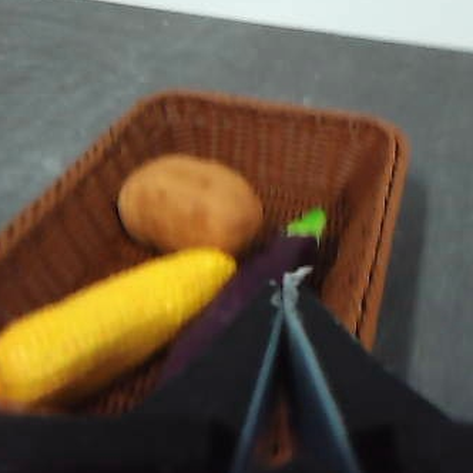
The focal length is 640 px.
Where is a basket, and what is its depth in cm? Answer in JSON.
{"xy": [304, 158], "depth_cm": 45.9}
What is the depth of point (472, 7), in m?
0.708
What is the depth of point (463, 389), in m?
0.338
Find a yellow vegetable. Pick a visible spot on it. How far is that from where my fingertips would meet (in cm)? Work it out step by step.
Where the fingertips would meet: at (297, 326), depth ≈ 12.3 cm
Yellow vegetable: at (63, 351), depth ≈ 27.8 cm
Forward = object depth − fingertip depth = 27.8 − 12.3 = 15.5 cm
Right of the fingertips ≈ -9.9 cm
Down from the fingertips ≈ 4.8 cm
Total distance = √(forward² + right² + down²) = √(15.5² + (-9.9)² + 4.8²) = 19.0 cm
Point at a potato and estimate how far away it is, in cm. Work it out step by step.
Location: (181, 201)
Opposite edges: (118, 200), (261, 206)
Size in the image = √((261 − 118)² + (206 − 200)²) = 143 px
Actual size ≈ 8.4 cm
Distance = focal length × actual size / size in the image = 640 × 8.4 / 143 = 37.6 cm
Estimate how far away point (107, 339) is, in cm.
29.1
